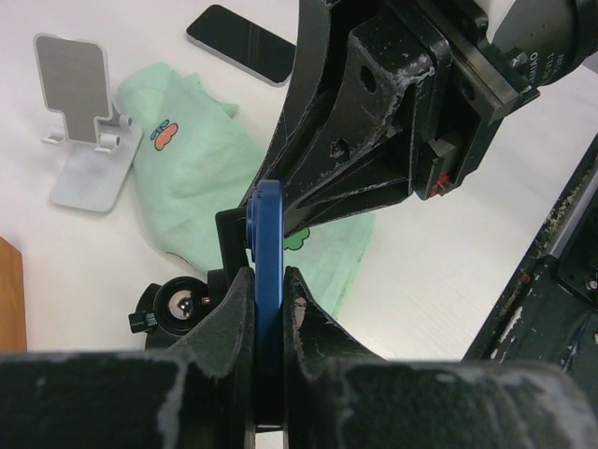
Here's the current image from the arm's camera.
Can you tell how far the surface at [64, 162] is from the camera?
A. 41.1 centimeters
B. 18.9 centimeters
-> A.
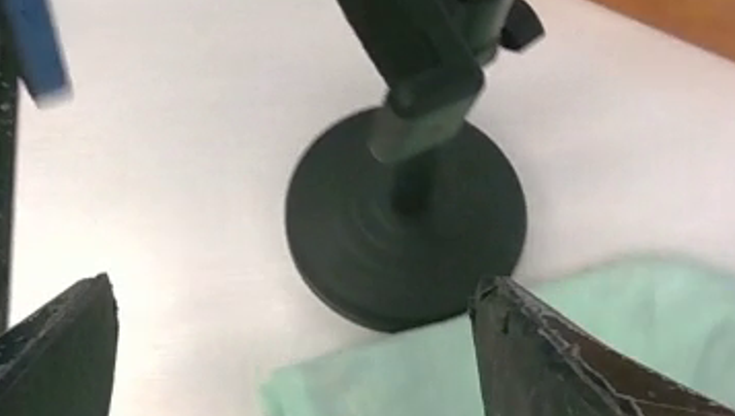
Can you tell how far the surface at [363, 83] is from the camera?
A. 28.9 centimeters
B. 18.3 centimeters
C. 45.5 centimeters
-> C.
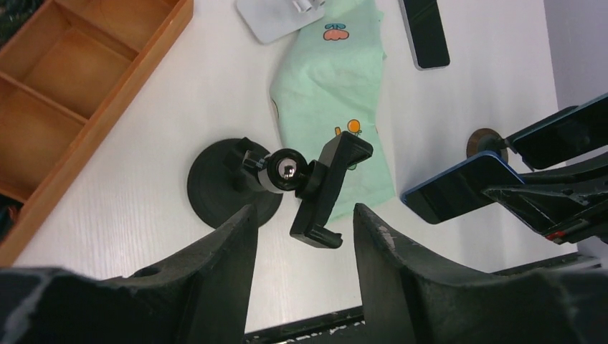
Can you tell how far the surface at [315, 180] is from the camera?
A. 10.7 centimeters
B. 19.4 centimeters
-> B.
